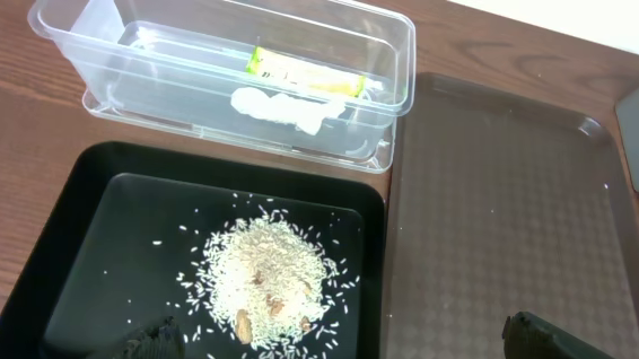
- the white crumpled scrap at (277, 107) horizontal side vs hand: left
- gripper-frame vertical shift to the white crumpled scrap at (277, 107) (cm; count down as positive): -0.3
- axial distance tip to the white crumpled scrap at (277, 107) (cm): 27.1
